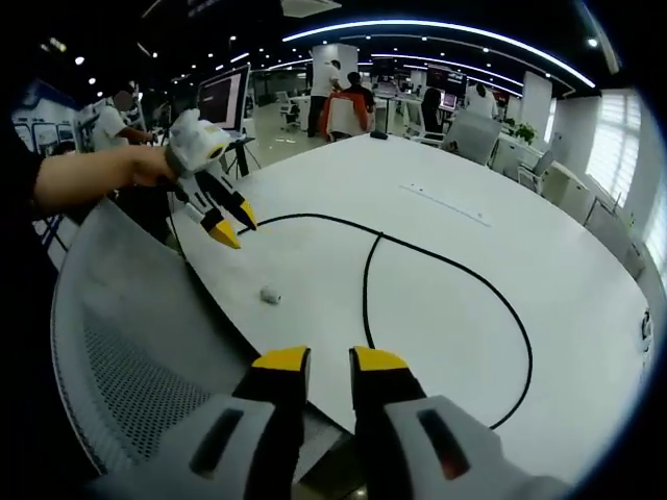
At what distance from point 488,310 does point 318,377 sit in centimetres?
30.1

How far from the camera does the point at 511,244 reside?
0.434 meters

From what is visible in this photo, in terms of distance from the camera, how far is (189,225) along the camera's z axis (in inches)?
19.33

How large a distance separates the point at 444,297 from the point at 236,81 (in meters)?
0.792

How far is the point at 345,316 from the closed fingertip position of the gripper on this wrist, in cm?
19.4

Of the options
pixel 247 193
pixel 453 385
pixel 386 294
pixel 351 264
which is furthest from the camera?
pixel 247 193

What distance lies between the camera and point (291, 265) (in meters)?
0.391

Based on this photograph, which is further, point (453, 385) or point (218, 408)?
point (453, 385)

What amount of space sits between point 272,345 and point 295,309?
0.220 feet

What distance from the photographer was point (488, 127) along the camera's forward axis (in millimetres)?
997

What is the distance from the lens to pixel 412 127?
2266mm

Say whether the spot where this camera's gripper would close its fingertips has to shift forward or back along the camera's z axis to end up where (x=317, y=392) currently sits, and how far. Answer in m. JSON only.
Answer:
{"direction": "forward", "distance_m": 0.108}

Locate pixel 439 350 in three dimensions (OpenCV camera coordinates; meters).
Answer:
(0.150, 0.140, 0.268)

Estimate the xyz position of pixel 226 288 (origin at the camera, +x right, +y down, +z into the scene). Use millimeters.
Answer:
(-189, 61, 351)

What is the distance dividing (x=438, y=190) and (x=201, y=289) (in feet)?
2.247

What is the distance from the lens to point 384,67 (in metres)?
2.902

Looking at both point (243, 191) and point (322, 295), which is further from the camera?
point (243, 191)

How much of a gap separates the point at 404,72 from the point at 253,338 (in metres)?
5.938

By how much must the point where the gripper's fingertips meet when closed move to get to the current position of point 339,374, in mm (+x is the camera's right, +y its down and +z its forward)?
(2, 94, 126)

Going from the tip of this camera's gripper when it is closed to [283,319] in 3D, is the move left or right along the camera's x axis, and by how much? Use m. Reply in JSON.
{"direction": "left", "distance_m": 0.079}

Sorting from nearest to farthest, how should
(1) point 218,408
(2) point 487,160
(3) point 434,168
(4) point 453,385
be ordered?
(1) point 218,408 < (4) point 453,385 < (3) point 434,168 < (2) point 487,160

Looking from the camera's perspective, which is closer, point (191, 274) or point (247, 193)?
point (191, 274)

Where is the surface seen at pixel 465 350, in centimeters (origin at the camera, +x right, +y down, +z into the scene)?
(19.4, 14.5, 26.2)

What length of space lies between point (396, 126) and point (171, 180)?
479.0 cm

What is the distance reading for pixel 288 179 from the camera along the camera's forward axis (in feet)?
2.138

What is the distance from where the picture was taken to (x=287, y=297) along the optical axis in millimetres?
341

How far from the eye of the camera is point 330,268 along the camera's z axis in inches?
15.19
